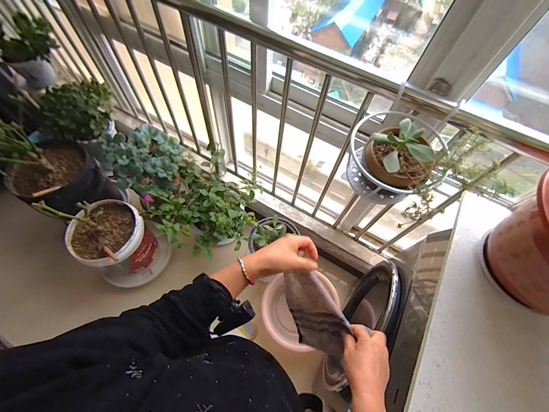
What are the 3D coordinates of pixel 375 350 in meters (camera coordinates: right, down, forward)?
(0.169, 0.241, 0.411)

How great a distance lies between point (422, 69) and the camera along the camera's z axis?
62.6cm

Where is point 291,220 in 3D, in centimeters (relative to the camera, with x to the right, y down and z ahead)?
(9.5, 7.9, 133.9)

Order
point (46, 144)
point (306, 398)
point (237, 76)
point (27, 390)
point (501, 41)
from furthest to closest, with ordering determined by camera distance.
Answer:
point (46, 144)
point (237, 76)
point (501, 41)
point (306, 398)
point (27, 390)

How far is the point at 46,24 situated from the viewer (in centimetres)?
122.8

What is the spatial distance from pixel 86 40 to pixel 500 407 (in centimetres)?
193.1

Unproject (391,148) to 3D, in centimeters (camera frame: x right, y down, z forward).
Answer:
(27.2, -13.3, 57.2)

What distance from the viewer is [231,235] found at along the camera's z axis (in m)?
1.22

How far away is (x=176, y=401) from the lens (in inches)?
8.49

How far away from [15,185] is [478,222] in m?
1.83

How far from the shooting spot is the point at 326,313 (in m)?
0.50

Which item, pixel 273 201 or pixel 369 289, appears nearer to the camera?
pixel 369 289

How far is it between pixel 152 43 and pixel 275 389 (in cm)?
120.8

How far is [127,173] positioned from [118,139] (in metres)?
0.23

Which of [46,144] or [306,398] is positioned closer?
[306,398]

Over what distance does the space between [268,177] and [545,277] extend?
94.7 cm

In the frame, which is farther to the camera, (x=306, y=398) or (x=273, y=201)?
(x=273, y=201)

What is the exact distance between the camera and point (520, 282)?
0.50m

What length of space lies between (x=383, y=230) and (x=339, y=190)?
27.7 cm

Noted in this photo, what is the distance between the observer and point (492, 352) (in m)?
0.50

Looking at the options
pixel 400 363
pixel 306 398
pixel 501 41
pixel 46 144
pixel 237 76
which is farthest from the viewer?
pixel 46 144

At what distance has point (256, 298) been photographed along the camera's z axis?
1.38 m

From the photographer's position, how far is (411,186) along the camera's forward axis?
0.53 metres
